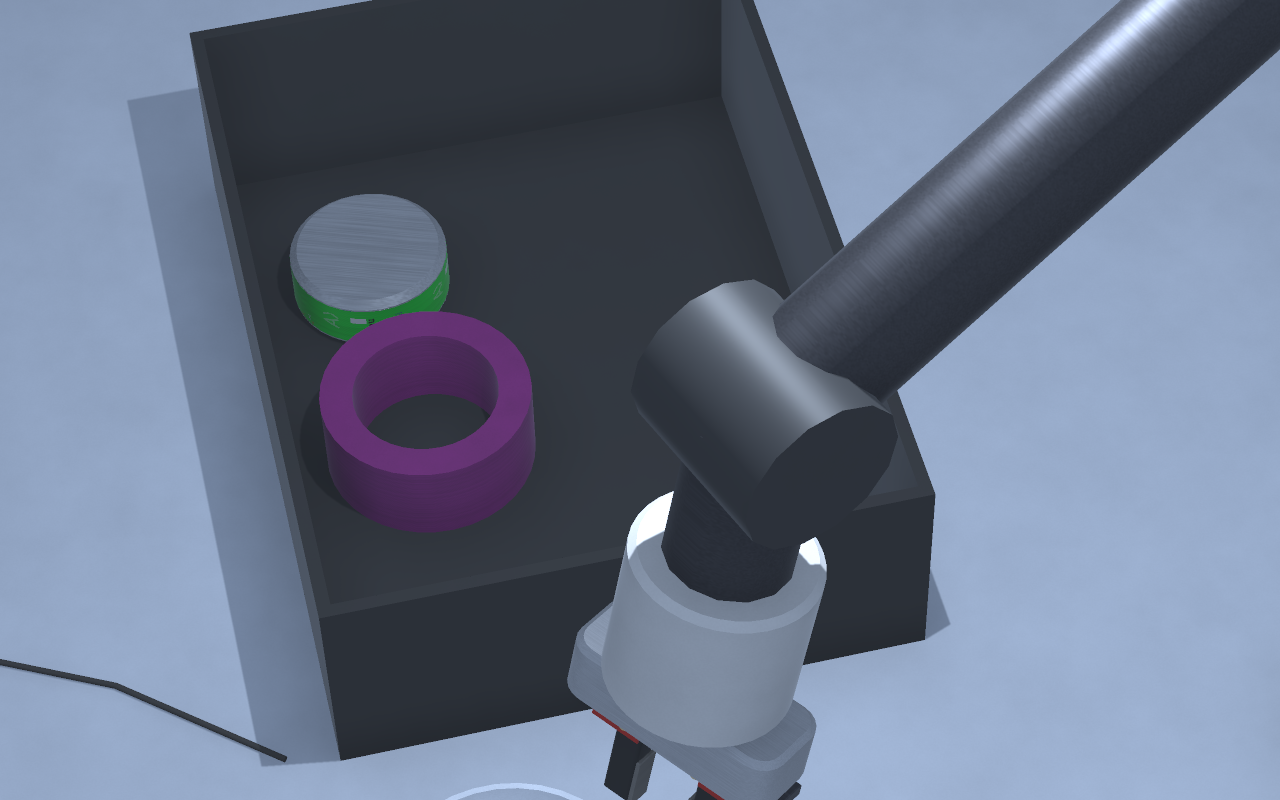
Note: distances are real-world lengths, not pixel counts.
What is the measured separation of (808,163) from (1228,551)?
0.294 meters

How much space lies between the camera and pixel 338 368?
6.057 feet

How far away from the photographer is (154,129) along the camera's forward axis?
202.9 cm

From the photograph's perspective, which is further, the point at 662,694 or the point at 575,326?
the point at 575,326

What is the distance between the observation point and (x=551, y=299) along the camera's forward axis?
1937 mm

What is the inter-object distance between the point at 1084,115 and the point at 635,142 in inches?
32.25

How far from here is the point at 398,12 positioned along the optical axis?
1923mm

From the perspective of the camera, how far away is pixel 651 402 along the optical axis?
4.037 feet

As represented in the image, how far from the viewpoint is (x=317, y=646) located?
1765 mm

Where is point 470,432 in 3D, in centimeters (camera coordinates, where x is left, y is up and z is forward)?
(9.0, -1.7, 187.9)

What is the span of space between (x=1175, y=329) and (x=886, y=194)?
0.183 meters

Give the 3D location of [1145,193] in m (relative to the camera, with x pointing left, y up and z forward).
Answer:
(-0.283, 0.115, 1.982)

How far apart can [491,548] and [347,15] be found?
30.8 centimetres

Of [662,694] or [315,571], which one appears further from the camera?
[315,571]

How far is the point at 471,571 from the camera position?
1821 mm

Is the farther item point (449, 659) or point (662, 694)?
point (449, 659)

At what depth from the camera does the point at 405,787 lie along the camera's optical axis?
1742 mm

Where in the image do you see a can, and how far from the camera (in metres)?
[368,263], 1.910 metres
